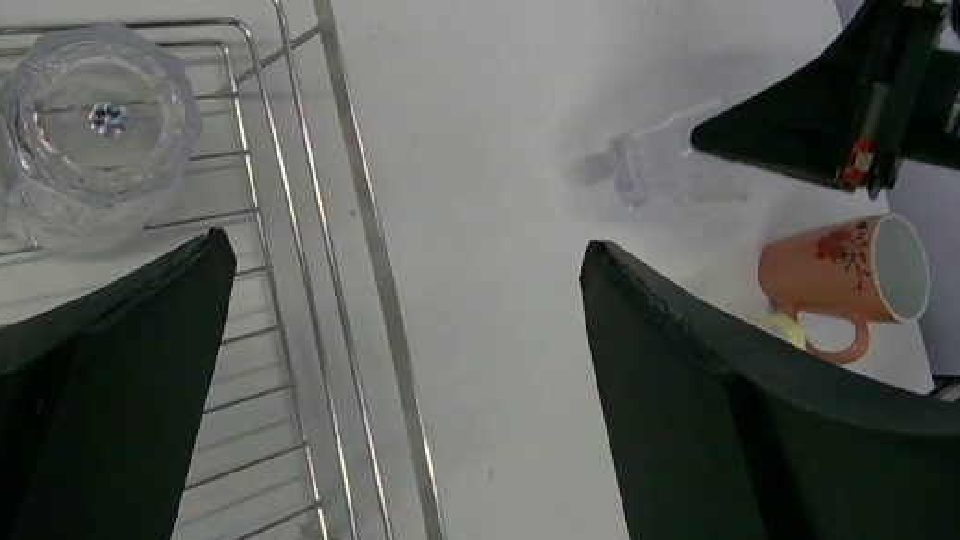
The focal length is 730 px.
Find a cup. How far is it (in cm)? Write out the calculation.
Position in the image: (857, 272)
Endpoints: (790, 317), (916, 234)
Apparent size = √((916 - 790)² + (317 - 234)²) = 151 px
True size ≈ 11.5 cm
Distance = focal length × true size / apparent size = 730 × 11.5 / 151 = 55.6 cm
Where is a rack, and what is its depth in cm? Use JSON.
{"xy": [311, 505], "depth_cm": 37.7}
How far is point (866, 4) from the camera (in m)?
0.35
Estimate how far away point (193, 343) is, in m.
0.13
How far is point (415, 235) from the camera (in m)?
0.44
